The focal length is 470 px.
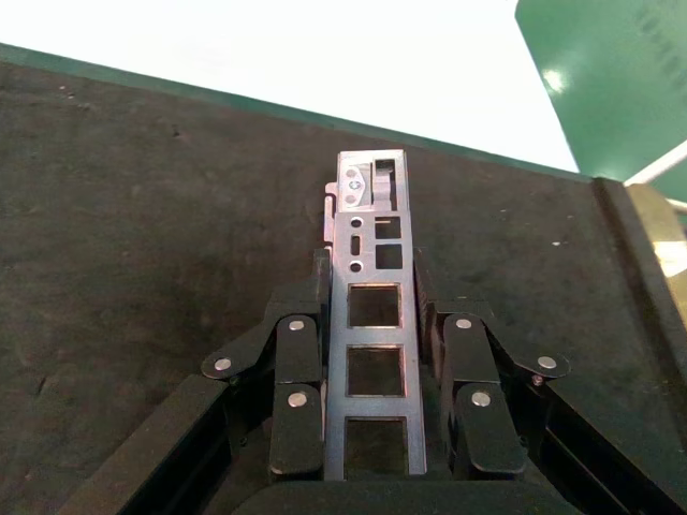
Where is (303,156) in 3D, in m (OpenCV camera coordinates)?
(-0.019, -0.049, 0.224)

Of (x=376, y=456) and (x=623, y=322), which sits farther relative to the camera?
(x=623, y=322)

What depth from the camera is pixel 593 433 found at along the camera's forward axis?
0.290 ft

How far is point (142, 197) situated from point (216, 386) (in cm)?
11.1

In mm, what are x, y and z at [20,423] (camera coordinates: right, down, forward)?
(-97, 50, 139)

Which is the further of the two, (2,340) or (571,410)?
(2,340)

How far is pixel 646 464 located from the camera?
3.15 inches

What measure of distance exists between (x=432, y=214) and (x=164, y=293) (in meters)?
0.134

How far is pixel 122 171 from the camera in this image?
7.32 inches

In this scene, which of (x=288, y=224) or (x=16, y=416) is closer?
(x=16, y=416)

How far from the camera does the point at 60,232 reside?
0.548 ft

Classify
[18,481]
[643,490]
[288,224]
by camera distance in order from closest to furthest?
[643,490] → [18,481] → [288,224]

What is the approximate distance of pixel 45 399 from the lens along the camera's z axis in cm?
14.3

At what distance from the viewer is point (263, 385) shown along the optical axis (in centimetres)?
11.2

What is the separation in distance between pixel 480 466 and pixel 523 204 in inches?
8.49

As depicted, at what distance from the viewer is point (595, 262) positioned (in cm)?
27.2

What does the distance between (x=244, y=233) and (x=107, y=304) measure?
0.192 feet

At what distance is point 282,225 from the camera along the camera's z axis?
20.4cm

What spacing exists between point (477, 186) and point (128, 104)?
7.08 inches

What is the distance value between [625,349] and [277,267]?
19.4 cm

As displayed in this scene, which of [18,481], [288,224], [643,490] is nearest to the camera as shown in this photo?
[643,490]

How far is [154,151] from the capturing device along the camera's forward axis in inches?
7.68

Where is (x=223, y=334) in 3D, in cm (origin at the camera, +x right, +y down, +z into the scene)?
(-4.4, 2.8, 17.3)
